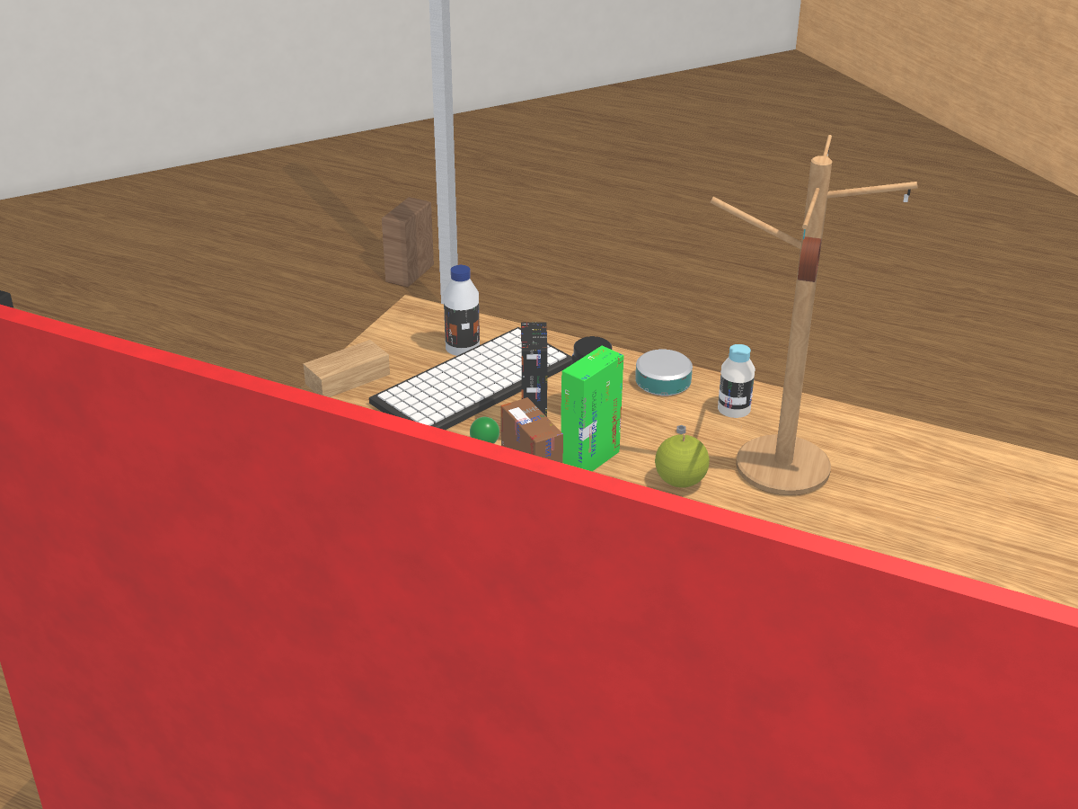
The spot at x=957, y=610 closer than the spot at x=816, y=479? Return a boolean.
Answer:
true
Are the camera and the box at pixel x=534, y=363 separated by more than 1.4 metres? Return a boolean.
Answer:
true
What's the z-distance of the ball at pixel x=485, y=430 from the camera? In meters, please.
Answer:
about 1.95 metres
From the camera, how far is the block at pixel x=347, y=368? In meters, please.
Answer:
about 2.08 metres
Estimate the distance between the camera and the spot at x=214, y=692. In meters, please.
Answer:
about 1.49 metres
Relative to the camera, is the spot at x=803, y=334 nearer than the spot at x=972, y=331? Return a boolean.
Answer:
true
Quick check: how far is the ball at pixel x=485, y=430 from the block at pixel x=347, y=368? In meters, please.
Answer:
about 0.26 metres
